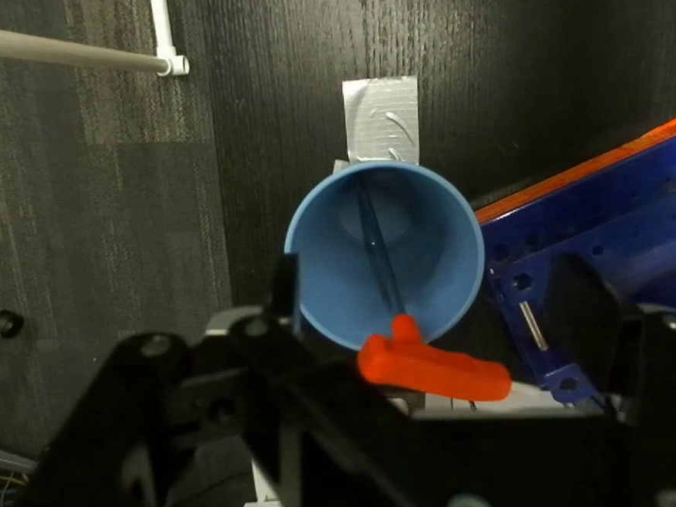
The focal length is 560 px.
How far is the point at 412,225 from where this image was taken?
0.329 m

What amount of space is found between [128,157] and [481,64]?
1.003 meters

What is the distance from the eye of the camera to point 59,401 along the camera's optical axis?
1.339m

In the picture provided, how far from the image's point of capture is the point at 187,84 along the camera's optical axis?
116.0 cm

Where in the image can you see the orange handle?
(435, 368)

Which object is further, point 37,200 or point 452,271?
point 37,200

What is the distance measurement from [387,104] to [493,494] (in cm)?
31.9

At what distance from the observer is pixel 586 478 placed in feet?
0.265

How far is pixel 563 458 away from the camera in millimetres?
85

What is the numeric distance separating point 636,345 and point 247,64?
0.305 metres

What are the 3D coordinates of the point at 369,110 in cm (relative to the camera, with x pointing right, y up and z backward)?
(2.0, 9.2, -36.3)

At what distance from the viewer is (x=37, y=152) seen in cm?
121.7

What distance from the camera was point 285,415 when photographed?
3.73 inches

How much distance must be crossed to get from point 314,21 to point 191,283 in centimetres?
96.7

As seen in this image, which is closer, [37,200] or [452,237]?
[452,237]

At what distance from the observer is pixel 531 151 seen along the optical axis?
0.363m

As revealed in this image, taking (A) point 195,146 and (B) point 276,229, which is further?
(A) point 195,146

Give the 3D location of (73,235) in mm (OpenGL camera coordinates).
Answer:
(-587, 40, -1248)
